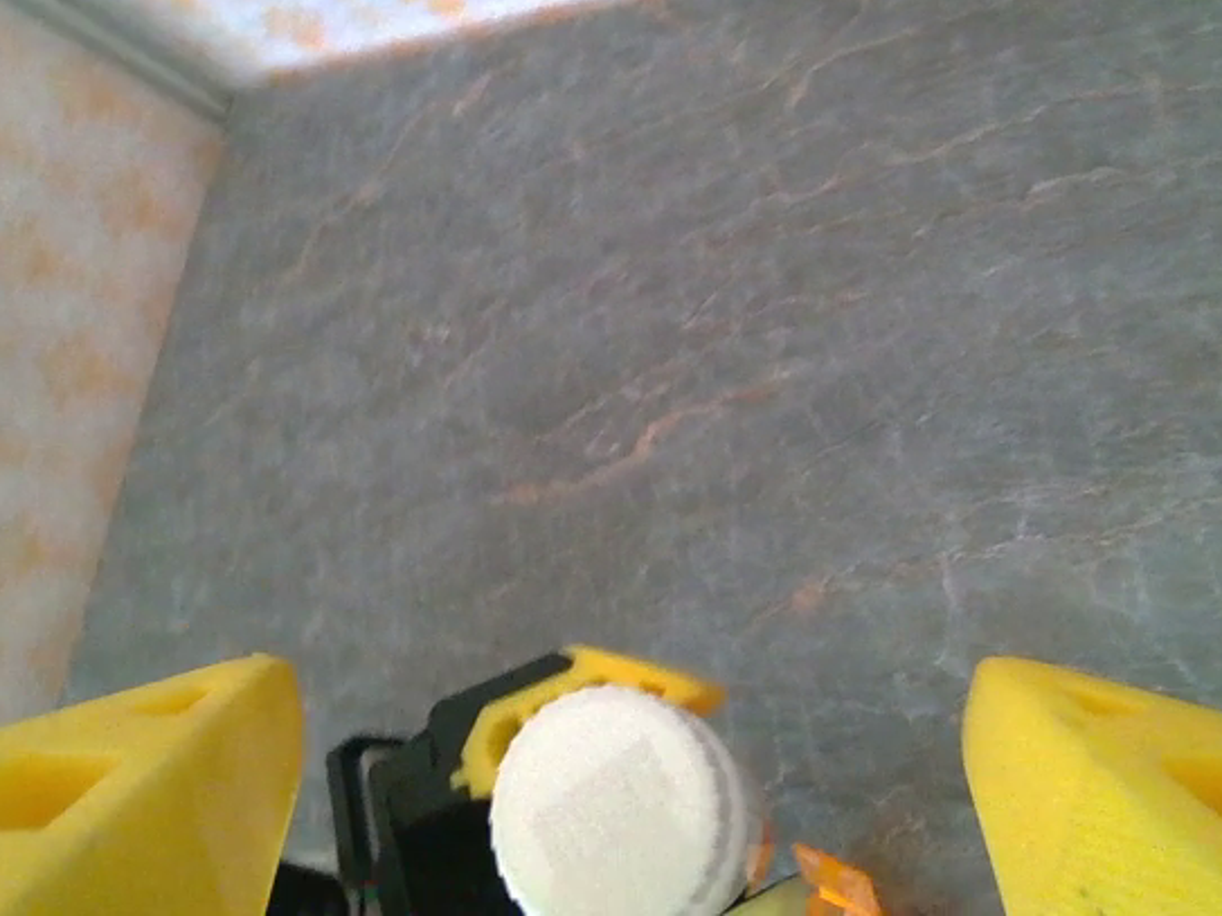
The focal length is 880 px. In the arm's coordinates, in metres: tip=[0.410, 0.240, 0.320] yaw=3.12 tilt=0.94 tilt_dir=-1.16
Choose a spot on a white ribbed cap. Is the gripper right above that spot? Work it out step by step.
White ribbed cap: at (624, 809)
Going straight down, the gripper lands at: (1019, 705)
Offset right in the image ≈ -0.034 m
Offset up in the image ≈ -0.017 m
Image right, in the arm's axes = (cos(yaw), sin(yaw)) = (cos(3.12), sin(3.12)) = (-1.000, 0.022)
Image up, in the arm's axes = (-sin(yaw), cos(yaw)) = (-0.022, -1.000)
Move = offset right × image right + offset up × image up = -0.034 × (-1.000, 0.022) + (-0.017) × (-0.022, -1.000) = (0.034, 0.016) m
New position = tip + move = (0.410, 0.240) + (0.034, 0.016) = (0.444, 0.256) m
Distance to move = √(0.034² + 0.016²) = 0.038 m
Lined up (within 0.02 m)? 0.038 ≥ 0.02, so no
